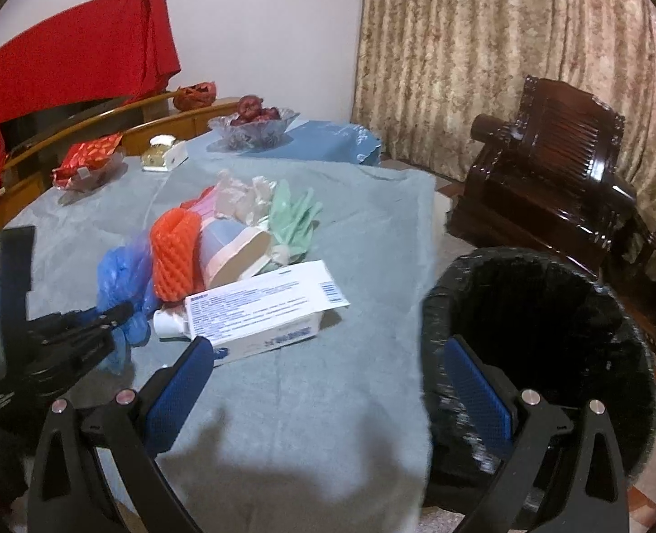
Of the pair the black-lined bin at <541, 328> and point <405, 126>, the one farther out is point <405, 126>.
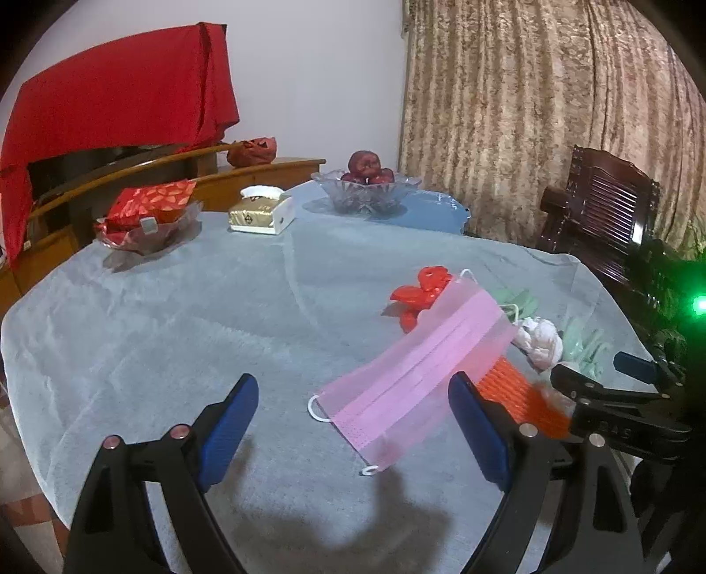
Of the pair the fuzzy grey tablecloth at <176, 309> and the matt pleated pink mask at <414, 375>, the one farther out is the fuzzy grey tablecloth.
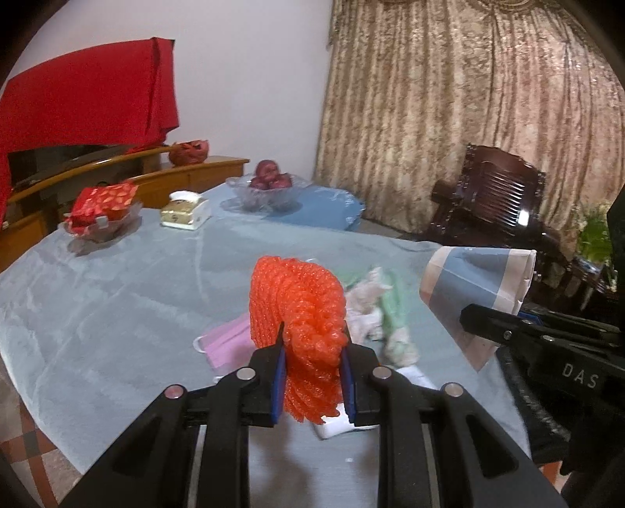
Of the pair point <344, 279> and the tissue box at <186, 211>, the one farther out is the tissue box at <186, 211>.
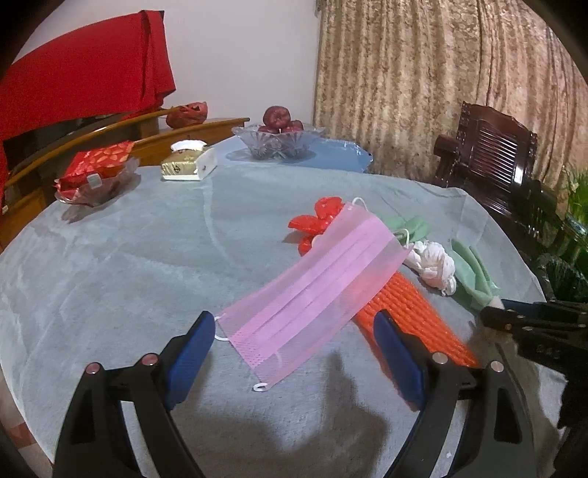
Of the pair the pink face mask at <312, 291> and point <361, 62>, the one farther out is point <361, 62>.
